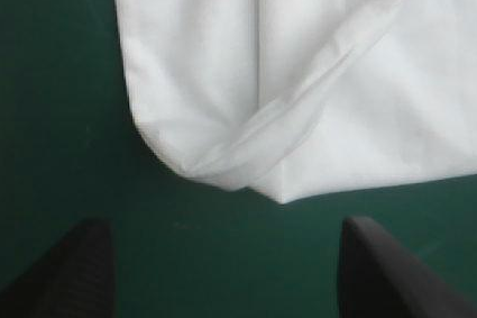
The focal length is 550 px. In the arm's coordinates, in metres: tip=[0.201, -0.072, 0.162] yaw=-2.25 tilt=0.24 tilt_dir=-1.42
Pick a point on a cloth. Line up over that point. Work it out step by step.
Cloth: pixel (336, 29)
Spot straight below the gripper: (192, 160)
Gap right in the image ~ 0.056 m
Gap up in the image ~ 0.044 m
Image right, in the arm's axes = (cos(yaw), sin(yaw)) = (cos(-2.25), sin(-2.25)) = (-0.628, -0.778)
Image up, in the arm's axes = (-sin(yaw), cos(yaw)) = (0.778, -0.628)
Move = gap right * image right + gap up * image up = 0.056 * (-0.628, -0.778) + 0.044 * (0.778, -0.628) = (-0.001, -0.071) m
New position = tip + move = (0.201, -0.072) + (-0.001, -0.071) = (0.200, -0.143) m
Distance to move = sqrt((-0.001)**2 + (-0.071)**2) = 0.071 m
Lined up to begin with (within 0.02 m)? 0.071 >= 0.02, so no
